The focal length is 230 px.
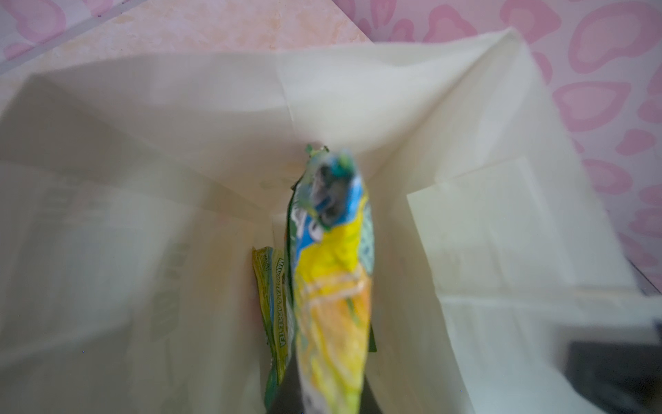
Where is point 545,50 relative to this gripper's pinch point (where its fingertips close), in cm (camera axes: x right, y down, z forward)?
(29.9, -24.6, 21.4)

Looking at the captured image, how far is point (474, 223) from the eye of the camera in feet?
0.265

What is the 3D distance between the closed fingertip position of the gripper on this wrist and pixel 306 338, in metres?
0.041

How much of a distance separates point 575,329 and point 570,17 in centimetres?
39.5

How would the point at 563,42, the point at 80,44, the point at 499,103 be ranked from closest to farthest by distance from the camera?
the point at 499,103 → the point at 563,42 → the point at 80,44

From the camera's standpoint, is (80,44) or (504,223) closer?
(504,223)

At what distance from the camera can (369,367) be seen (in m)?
0.191

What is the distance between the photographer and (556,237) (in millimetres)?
63

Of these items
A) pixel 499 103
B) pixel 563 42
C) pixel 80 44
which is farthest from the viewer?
pixel 80 44

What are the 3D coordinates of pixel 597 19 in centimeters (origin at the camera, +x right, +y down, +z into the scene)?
(31.4, -19.9, 26.4)

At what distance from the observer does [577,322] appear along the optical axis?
0.063m

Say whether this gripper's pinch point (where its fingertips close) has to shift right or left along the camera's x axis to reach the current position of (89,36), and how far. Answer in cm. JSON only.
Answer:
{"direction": "left", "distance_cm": 32.3}

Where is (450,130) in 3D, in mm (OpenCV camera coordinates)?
(42, -23, 76)

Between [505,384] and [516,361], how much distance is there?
0.010 m

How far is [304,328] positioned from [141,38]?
461mm

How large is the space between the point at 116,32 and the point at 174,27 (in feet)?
0.253

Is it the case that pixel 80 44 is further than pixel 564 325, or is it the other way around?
pixel 80 44

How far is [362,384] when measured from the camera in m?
0.065

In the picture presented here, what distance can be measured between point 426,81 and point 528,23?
1.264 feet

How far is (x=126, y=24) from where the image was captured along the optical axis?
336 mm

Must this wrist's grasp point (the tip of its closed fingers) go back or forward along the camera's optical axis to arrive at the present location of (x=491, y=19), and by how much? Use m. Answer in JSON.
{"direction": "forward", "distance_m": 0.232}

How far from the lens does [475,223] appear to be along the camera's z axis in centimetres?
8.1

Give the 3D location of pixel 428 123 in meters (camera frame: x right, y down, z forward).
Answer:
(0.038, -0.028, 0.083)

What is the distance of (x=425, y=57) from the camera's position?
63mm

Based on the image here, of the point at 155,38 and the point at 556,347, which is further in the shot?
the point at 155,38

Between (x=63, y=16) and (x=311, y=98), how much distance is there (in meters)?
0.493

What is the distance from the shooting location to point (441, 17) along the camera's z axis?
0.366 meters
